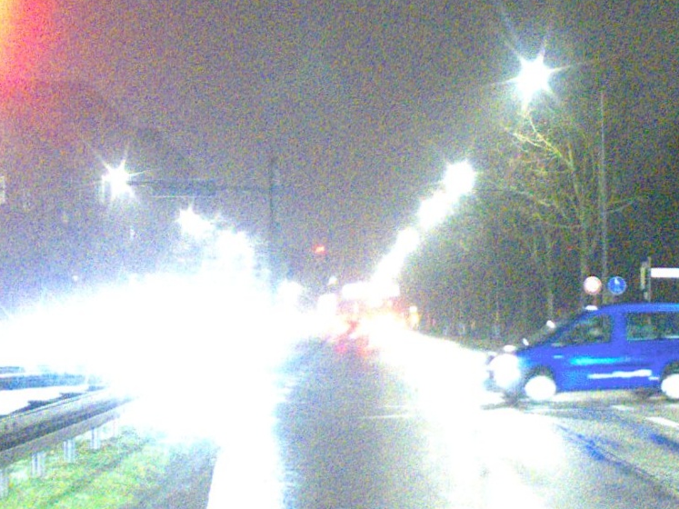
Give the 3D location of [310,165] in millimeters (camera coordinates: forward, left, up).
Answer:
(42333, 818, 2423)

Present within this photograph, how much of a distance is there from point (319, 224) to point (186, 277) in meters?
4.07

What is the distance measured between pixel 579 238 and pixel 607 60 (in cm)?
723

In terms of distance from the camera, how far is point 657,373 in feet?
88.9

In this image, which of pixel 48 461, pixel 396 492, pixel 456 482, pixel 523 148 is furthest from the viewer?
pixel 523 148

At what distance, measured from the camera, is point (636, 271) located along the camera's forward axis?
172ft

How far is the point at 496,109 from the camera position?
58.3m

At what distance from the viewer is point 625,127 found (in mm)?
59096

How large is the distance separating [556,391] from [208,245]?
17.5m

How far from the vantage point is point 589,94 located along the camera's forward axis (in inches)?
2362

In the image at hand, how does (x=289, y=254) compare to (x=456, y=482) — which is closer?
(x=456, y=482)

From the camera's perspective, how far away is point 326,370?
42.3 m

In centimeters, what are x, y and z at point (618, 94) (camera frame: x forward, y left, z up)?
(5571, -1060, 582)

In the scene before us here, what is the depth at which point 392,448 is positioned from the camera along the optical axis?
1780 centimetres

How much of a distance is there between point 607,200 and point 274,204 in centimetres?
1744

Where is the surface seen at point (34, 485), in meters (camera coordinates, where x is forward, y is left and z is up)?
(11.57, 2.40, -1.73)

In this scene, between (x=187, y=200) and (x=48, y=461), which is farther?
(x=187, y=200)

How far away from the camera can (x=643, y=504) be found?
12.8m

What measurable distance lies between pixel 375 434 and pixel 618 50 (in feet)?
125

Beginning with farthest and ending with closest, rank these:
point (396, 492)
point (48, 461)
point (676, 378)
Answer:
point (676, 378) → point (396, 492) → point (48, 461)

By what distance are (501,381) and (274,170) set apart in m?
19.6

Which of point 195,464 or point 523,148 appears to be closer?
point 195,464

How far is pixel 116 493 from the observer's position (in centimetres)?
1162
